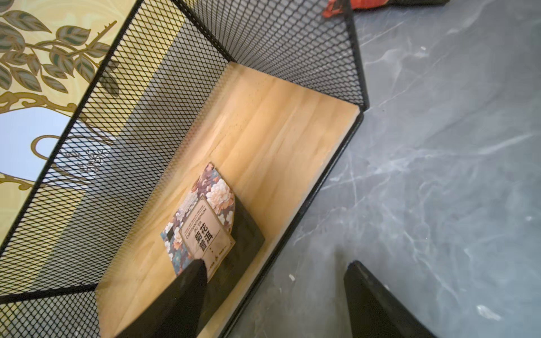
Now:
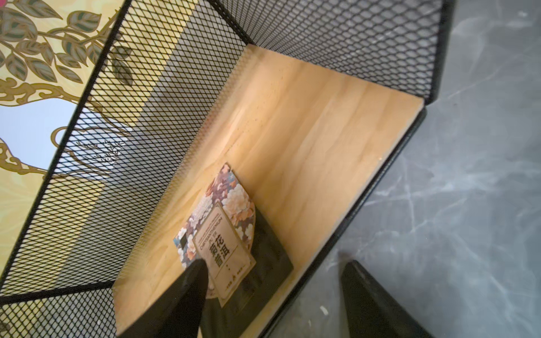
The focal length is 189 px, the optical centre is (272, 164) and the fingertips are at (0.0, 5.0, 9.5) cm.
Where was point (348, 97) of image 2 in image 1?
[308, 105]
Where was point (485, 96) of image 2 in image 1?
[402, 104]
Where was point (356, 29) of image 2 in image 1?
[311, 53]
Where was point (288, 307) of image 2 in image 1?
[263, 279]
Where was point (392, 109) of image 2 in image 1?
[338, 114]
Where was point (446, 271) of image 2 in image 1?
[376, 232]
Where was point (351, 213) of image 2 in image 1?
[311, 195]
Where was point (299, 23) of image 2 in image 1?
[270, 46]
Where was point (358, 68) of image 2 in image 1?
[315, 83]
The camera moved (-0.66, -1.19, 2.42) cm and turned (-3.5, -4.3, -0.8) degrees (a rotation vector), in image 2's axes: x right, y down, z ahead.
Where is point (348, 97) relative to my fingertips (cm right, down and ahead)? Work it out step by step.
Same point in image 1: (308, 105)
Lens distortion: small
With the camera's turn undone = (308, 105) rotated by (3.5, 4.3, 0.8) degrees = (325, 92)
Parallax in x = 325 − 348 = -23 px
Pixels from centre = 325 − 272 = 53 px
Depth = (focal length × move right − pixels from centre × move ahead) ÷ parallax = (189 × (-0.66) − 53 × 2.42) ÷ (-23) = (-124.74 − 128.26) ÷ (-23) = -253 ÷ (-23) = 11.0 cm
Right of the camera ≈ 4.5 cm
Down from the camera ≈ -3.7 cm
From the fingertips = (right, down, depth) − fingertips = (4.5, -3.7, 11.0) − (0.0, 5.0, 9.5) = (4.5, -8.7, 1.5) cm
Would closing now pinch that exact spot? no
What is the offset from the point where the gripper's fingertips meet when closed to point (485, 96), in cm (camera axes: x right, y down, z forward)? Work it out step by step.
Same point in image 1: (402, 104)
Lens distortion: small
With the camera's turn undone = (402, 104) rotated by (3.5, 4.3, 0.8) degrees = (428, 89)
Parallax in x = 428 − 485 = -57 px
Pixels from centre = 428 − 272 = 156 px
Depth = (focal length × move right − pixels from centre × move ahead) ÷ parallax = (189 × (-0.66) − 156 × 2.42) ÷ (-57) = (-124.74 − 377.52) ÷ (-57) = -502.26 ÷ (-57) = 8.8 cm
Right of the camera ≈ 10.0 cm
Down from the camera ≈ -3.0 cm
From the fingertips = (right, down, depth) − fingertips = (10.0, -3.0, 8.8) − (0.0, 5.0, 9.5) = (10.0, -8.0, -0.7) cm
Would closing now pinch that exact spot? no
